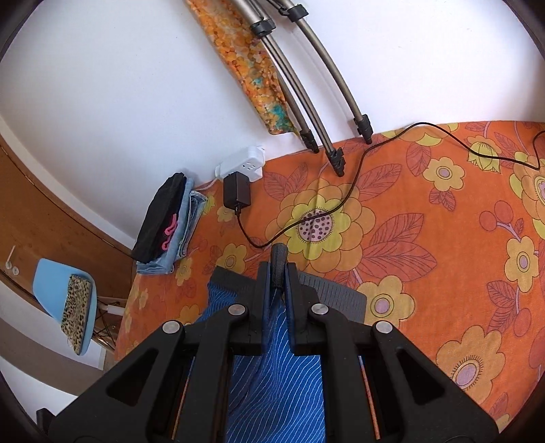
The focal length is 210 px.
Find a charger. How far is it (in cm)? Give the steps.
Position in the image: (237, 197)
Edge pixels: (237, 171), (237, 213)
Span in pixels = 213 - 171 = 42 px
Actual span ~ 8.2 cm
Depth = focal length * actual span / span in pixels = 210 * 8.2 / 42 = 41.0 cm
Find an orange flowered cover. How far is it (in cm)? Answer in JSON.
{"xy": [438, 232], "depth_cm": 19.3}
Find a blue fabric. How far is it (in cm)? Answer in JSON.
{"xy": [193, 202], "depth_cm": 50.8}
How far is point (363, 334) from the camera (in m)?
0.07
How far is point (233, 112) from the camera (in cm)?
36.7
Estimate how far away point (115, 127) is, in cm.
43.2
